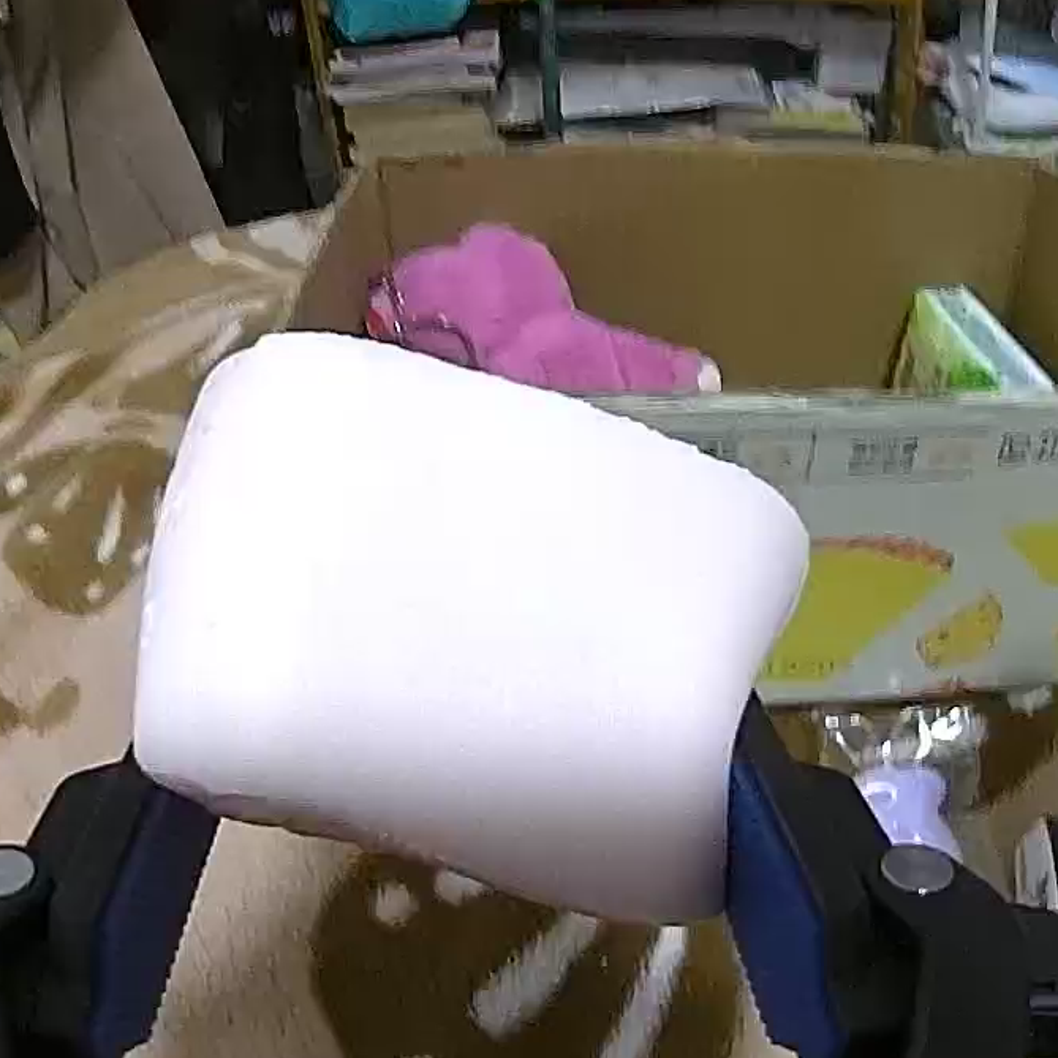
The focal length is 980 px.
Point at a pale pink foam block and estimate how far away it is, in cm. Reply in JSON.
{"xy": [464, 625], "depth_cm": 9.3}
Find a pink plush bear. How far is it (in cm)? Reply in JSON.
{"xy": [519, 324], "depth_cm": 30.6}
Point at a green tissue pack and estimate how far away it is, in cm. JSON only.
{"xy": [962, 348], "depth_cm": 29.5}
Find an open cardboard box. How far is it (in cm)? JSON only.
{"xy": [993, 506], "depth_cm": 20.6}
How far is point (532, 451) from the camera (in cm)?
10.1
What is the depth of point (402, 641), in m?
0.091
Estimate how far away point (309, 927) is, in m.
0.228
